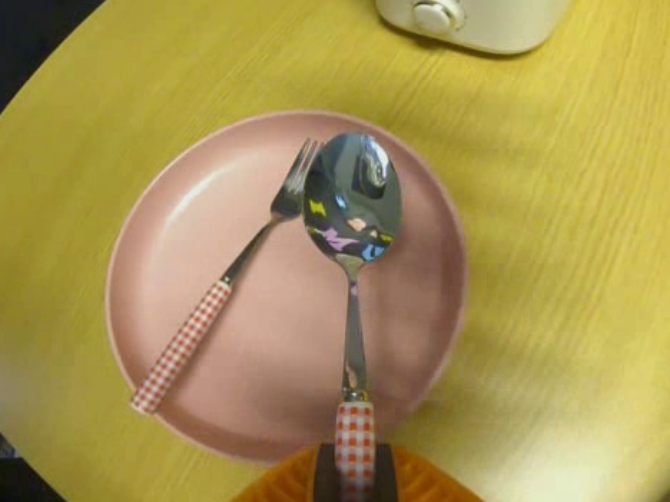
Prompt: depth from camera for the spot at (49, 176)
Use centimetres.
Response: 35.1cm

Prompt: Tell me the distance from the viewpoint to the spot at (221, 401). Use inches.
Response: 9.1in

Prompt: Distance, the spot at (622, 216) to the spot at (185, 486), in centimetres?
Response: 30.5cm

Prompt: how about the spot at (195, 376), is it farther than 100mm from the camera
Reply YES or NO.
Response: YES

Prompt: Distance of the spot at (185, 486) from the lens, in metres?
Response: 0.229m

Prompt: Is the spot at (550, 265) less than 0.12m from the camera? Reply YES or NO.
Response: NO

